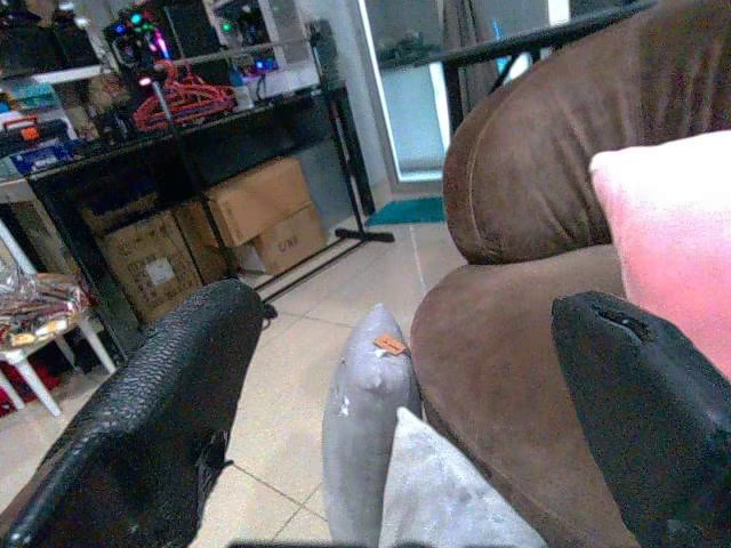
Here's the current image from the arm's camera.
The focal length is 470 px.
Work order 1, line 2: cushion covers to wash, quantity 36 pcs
1. Which lies at a shorter distance from the camera: the sofa seat located at column 514, row 343 or the spot at pixel column 6, row 316?
sofa seat located at column 514, row 343
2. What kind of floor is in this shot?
Light beige tiles
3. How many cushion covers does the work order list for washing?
36 pcs
4. Which is at less depth: the spot at pixel column 586, row 32 or the spot at pixel column 342, row 422?
spot at pixel column 342, row 422
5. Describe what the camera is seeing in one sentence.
A tilted indoor view between two black gripper jaws shows grey cushions beside a brown sofa with a pink pillow, with cardboard boxes under a black table in the background.
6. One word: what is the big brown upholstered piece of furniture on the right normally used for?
Sitting
7. Give the depth of the spot at pixel column 46, row 169 relative to the camera. Use centimetres. Digits only.
136
